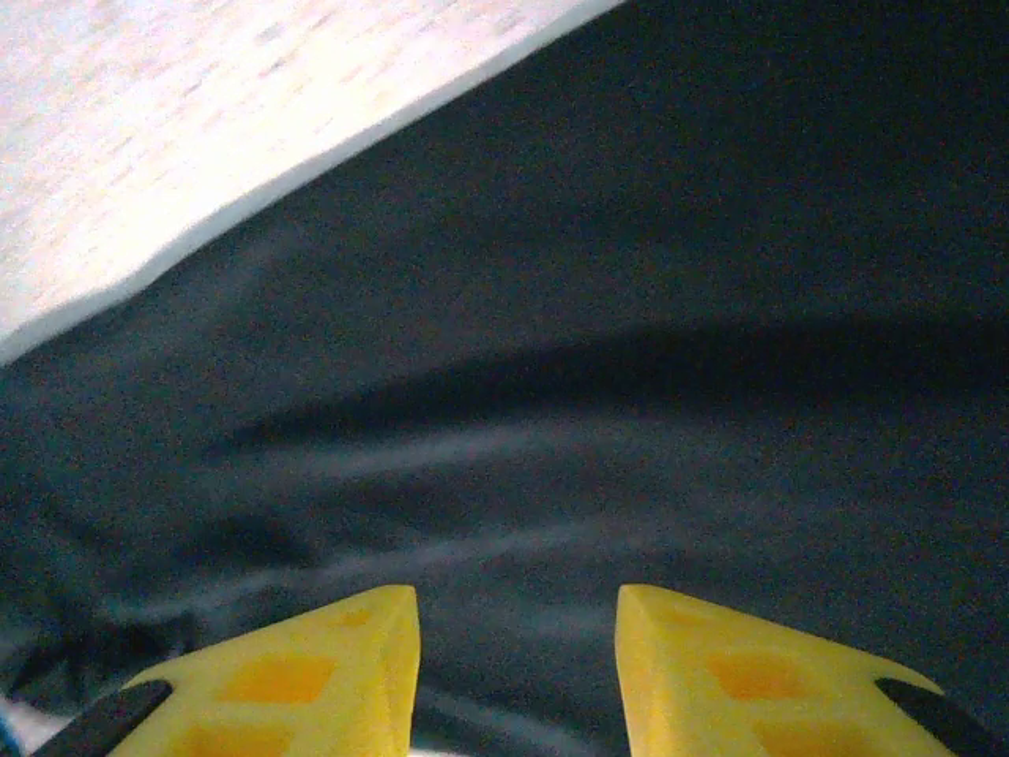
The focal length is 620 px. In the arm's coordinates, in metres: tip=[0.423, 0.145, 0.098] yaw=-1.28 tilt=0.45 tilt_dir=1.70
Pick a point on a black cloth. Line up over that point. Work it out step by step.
Black cloth: pixel (653, 316)
Spot straight below the gripper: (652, 403)
Error right in the picture ≈ -0.001 m
Error up in the picture ≈ 0.024 m
Picture right, in the arm's axes = (cos(yaw), sin(yaw)) = (cos(-1.28), sin(-1.28)) = (0.287, -0.958)
Picture up, in the arm's axes = (-sin(yaw), cos(yaw)) = (0.958, 0.287)
Move = error right × picture right + error up × picture up = -0.001 × (0.287, -0.958) + 0.024 × (0.958, 0.287) = (0.023, 0.008) m
New position = tip + move = (0.423, 0.145) + (0.023, 0.008) = (0.446, 0.153) m
Distance to move = √(0.023² + 0.008²) = 0.024 m
Already lined up (within 0.02 m)? 0.024 ≥ 0.02, so no
